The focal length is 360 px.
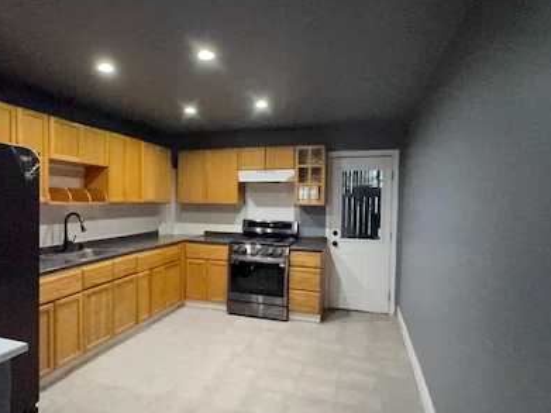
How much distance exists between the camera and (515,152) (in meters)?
1.36

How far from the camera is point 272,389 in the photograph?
271cm

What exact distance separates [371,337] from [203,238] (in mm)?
2481

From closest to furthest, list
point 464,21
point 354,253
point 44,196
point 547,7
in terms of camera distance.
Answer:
1. point 547,7
2. point 464,21
3. point 44,196
4. point 354,253

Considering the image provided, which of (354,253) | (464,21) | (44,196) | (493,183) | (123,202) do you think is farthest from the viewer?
(354,253)

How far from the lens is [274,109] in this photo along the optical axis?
401cm

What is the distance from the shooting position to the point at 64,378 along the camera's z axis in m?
2.64

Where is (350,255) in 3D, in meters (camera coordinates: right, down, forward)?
(0.97, 0.67, 4.97)

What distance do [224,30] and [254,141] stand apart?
10.0ft

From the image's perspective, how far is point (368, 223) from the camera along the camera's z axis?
16.2ft

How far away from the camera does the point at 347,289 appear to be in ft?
16.3

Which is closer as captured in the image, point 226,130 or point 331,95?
point 331,95

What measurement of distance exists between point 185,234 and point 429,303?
3744mm

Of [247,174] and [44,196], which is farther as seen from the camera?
[247,174]

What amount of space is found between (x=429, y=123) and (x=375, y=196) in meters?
1.94

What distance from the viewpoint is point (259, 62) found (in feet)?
8.73

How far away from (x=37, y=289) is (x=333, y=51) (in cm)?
258

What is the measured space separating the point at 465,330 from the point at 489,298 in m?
0.39

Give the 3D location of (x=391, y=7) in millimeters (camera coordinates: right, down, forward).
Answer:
(589, -1042, 1992)

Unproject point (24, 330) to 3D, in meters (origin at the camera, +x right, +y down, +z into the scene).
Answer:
(-1.63, 0.80, 2.11)

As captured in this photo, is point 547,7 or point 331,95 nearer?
point 547,7

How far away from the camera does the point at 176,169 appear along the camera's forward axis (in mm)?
5361

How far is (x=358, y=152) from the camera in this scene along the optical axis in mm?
4909
